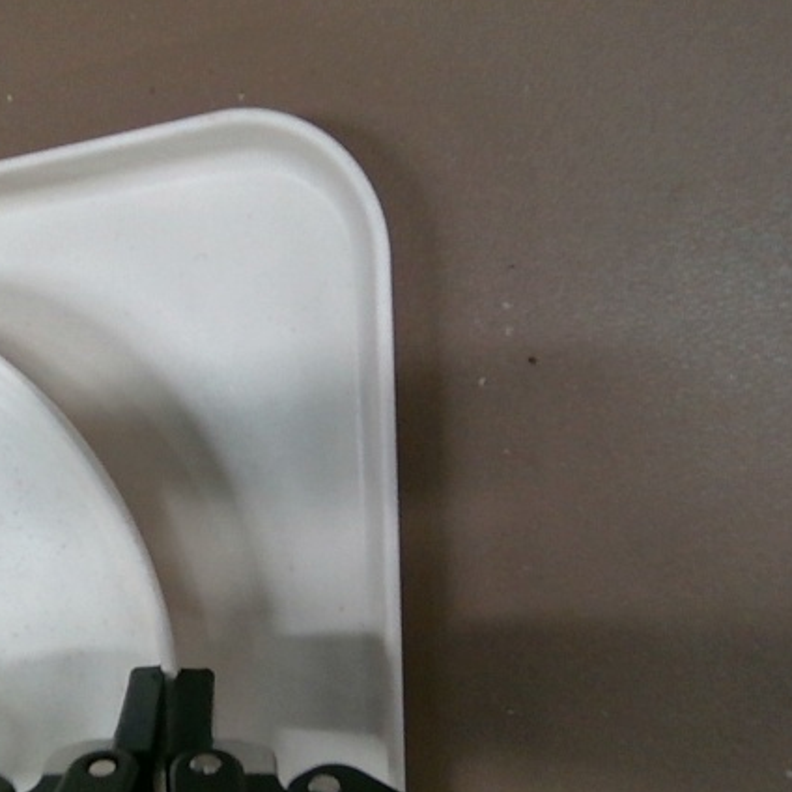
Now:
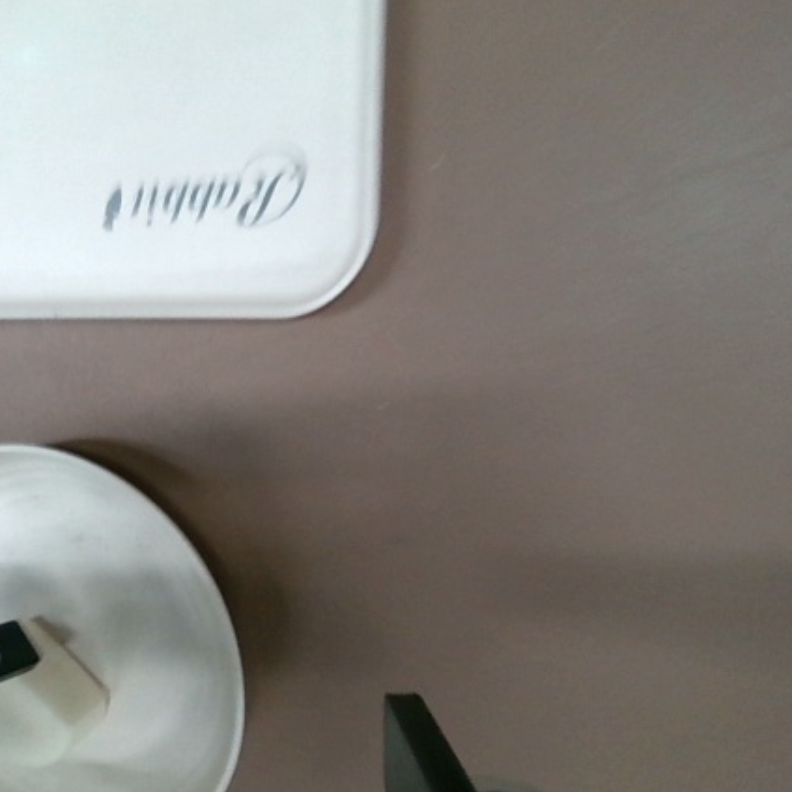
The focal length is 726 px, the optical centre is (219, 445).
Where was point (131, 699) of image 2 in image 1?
out of view
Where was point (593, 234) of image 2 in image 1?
out of view
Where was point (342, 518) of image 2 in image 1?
out of view
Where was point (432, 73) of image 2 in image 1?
[484, 766]
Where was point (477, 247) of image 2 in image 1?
out of view
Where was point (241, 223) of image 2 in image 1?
out of view
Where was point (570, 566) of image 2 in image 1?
out of view
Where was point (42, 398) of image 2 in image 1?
out of view
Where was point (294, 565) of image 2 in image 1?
out of view
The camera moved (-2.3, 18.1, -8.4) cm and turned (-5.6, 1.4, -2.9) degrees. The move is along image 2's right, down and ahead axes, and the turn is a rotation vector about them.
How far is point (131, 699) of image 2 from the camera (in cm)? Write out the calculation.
In image 1: out of view, so can't triangulate
Depth by eye ~ 32.6 cm
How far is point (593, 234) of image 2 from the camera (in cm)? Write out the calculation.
In image 1: out of view, so can't triangulate
Depth by eye ~ 23.2 cm
